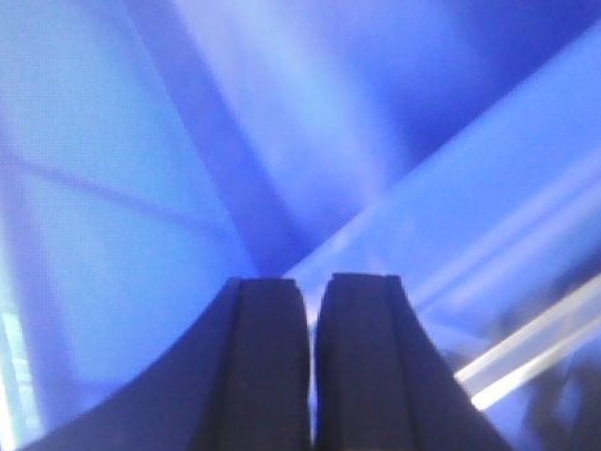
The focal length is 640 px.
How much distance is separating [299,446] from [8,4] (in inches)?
12.28

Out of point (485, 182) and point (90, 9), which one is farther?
point (90, 9)

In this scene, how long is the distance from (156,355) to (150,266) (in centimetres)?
4.9

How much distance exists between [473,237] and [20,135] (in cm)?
18.6

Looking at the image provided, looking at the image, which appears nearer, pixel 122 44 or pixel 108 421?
pixel 108 421

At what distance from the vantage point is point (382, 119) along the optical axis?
0.359 m

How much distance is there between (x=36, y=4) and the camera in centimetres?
34.5

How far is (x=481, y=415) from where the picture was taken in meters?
0.080

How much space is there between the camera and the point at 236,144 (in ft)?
1.323

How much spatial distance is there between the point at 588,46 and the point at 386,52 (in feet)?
0.726

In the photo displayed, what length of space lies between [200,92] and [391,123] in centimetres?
14.5

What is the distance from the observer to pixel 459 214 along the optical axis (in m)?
0.172

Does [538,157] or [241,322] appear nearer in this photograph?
[241,322]

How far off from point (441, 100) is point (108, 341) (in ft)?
0.710

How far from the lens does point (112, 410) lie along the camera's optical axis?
0.245ft

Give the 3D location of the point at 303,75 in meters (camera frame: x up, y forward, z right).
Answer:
(0.093, 0.392, 0.002)

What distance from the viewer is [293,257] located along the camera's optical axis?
0.370 metres

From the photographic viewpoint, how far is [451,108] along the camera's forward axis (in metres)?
0.344

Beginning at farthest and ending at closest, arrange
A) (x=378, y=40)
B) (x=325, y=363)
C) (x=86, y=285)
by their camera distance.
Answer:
(x=378, y=40)
(x=86, y=285)
(x=325, y=363)

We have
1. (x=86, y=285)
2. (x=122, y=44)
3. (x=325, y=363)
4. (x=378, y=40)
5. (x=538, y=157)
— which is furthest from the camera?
(x=122, y=44)

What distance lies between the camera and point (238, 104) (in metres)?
0.411

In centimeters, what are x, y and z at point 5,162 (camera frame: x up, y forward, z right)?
(2.4, 24.0, -11.2)

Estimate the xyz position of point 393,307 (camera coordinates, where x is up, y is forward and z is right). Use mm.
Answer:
(-13, 102, 15)
